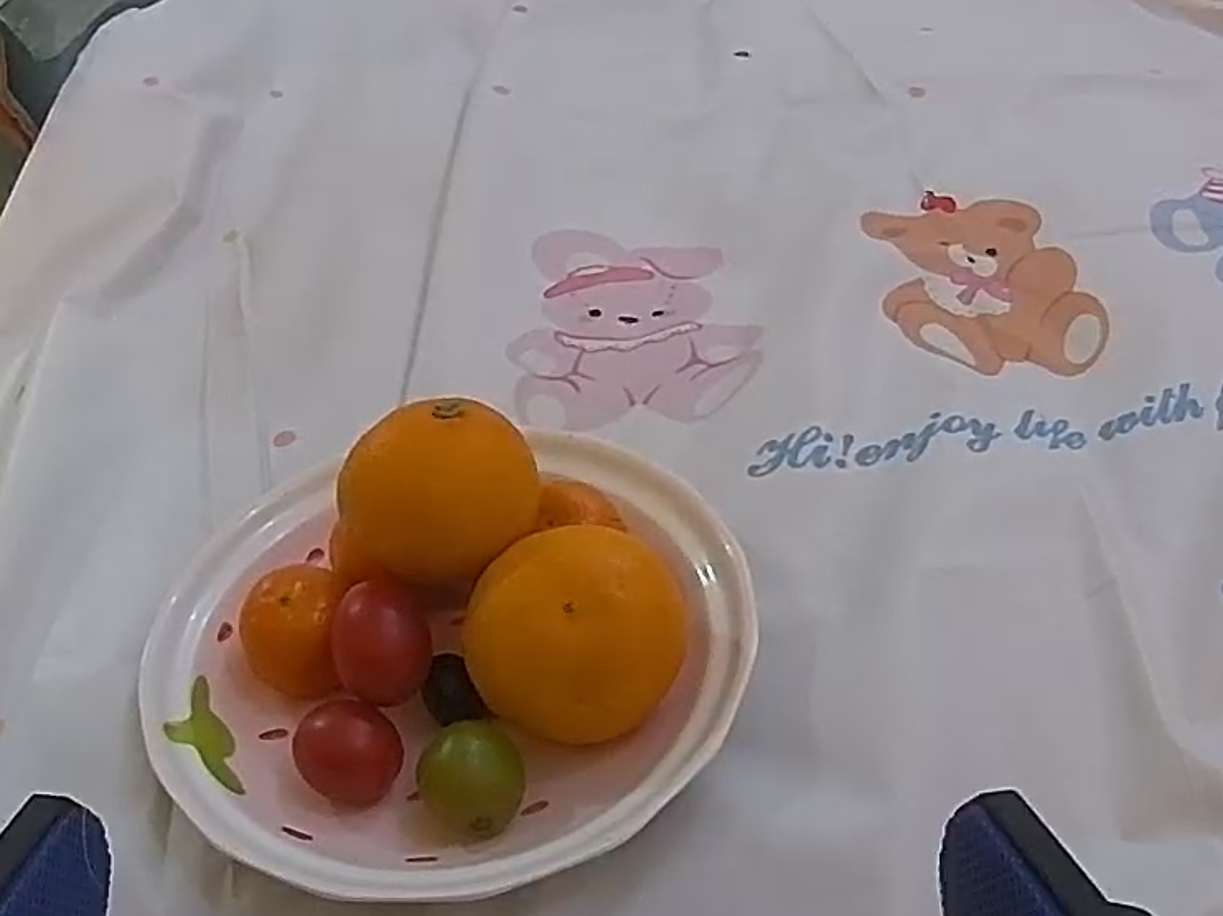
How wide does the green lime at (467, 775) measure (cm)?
Just about 3.2 cm.
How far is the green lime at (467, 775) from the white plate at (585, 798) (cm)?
Close to 3.6 cm.
